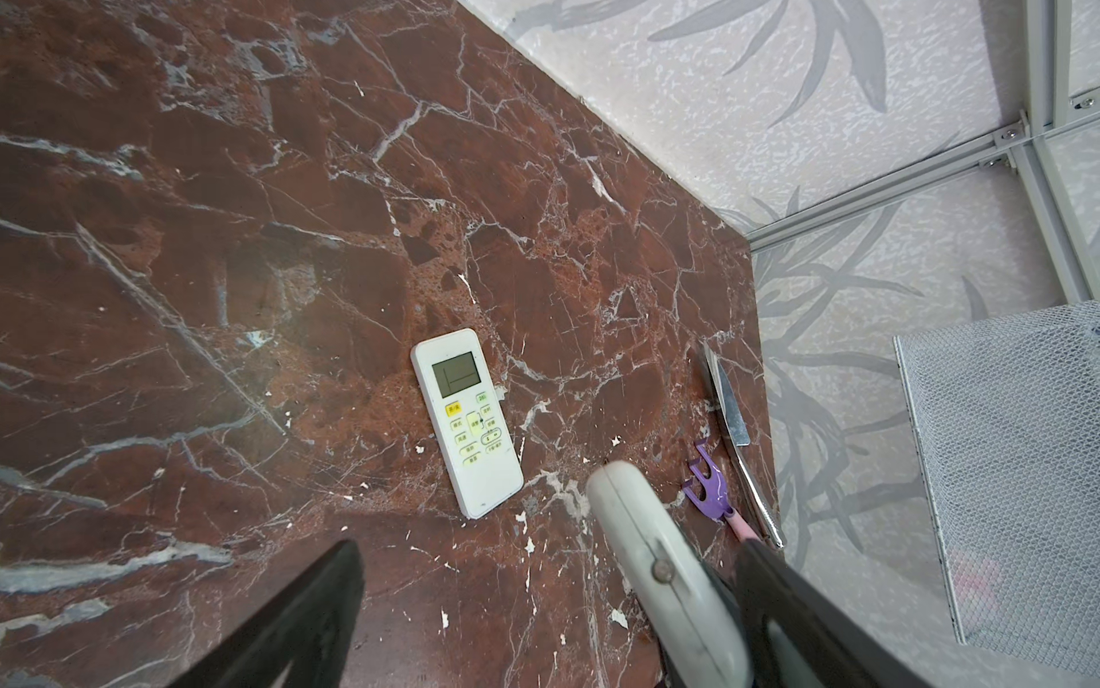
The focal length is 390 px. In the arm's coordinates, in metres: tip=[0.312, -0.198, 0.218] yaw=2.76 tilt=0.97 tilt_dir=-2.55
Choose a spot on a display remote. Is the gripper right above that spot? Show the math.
Display remote: pixel (467, 423)
Going straight down, the gripper lands at: (335, 505)
Error right in the picture ≈ 0.080 m
Error up in the picture ≈ 0.051 m
Picture right, in the arm's axes = (cos(yaw), sin(yaw)) = (cos(2.76), sin(2.76)) = (-0.928, 0.372)
Picture up, in the arm's axes = (-sin(yaw), cos(yaw)) = (-0.372, -0.928)
Move = error right × picture right + error up × picture up = 0.080 × (-0.928, 0.372) + 0.051 × (-0.372, -0.928) = (-0.093, -0.018) m
Goal = tip + move = (0.312, -0.198) + (-0.093, -0.018) = (0.219, -0.216) m
Length of the move = √((-0.093)² + (-0.018)²) = 0.095 m
Lined up (within 0.02 m)? 0.095 ≥ 0.02, so no
